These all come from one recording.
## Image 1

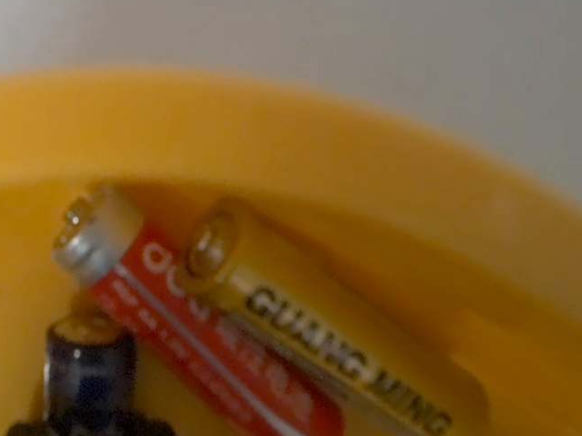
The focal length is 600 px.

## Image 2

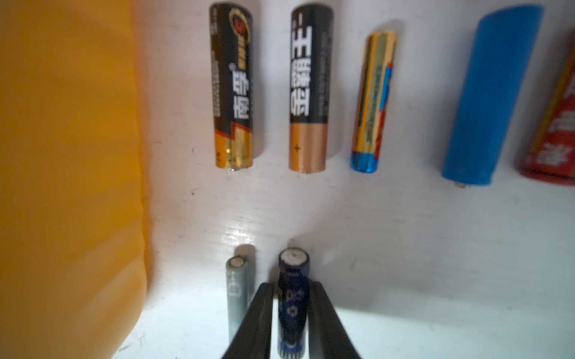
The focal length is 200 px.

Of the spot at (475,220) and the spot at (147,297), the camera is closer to the spot at (475,220).
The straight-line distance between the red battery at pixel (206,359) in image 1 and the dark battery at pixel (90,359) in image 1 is 16 mm.
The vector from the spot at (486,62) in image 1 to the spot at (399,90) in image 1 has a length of 14 mm.
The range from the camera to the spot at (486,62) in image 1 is 107 mm.
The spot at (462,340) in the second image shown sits 94 mm from the camera.
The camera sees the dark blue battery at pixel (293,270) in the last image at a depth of 80 mm.
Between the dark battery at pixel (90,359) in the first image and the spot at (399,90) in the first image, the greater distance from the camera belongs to the spot at (399,90) in the first image.
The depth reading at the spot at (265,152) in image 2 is 82 mm.
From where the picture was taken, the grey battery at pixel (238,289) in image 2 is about 88 mm away.
